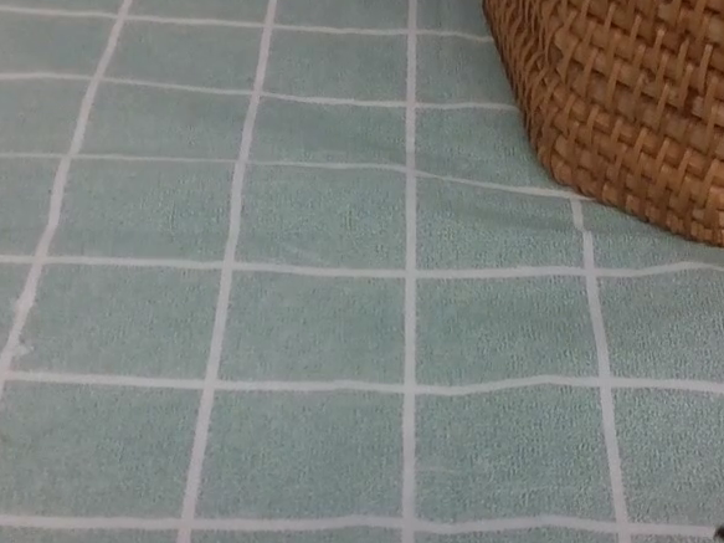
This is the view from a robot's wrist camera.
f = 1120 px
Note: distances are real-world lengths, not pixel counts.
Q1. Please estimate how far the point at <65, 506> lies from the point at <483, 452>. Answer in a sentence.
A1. The direct distance between the point at <65, 506> and the point at <483, 452> works out to 9 centimeters.

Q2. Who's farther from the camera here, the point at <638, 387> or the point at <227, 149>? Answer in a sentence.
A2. From the camera's viewpoint, the farther of the point at <638, 387> and the point at <227, 149> is the point at <227, 149>.

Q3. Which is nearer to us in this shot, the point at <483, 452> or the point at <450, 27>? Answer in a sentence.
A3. Depth-wise, of the point at <483, 452> and the point at <450, 27>, the nearer is the point at <483, 452>.

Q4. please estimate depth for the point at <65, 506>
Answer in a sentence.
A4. Seen from the camera, the point at <65, 506> lies at a depth of 24 centimeters.

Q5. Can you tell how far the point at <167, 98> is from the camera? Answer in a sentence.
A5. The point at <167, 98> sits 36 centimeters from the camera.

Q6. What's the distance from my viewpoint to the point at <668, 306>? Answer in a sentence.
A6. The image puts the point at <668, 306> at a depth of 29 centimeters.

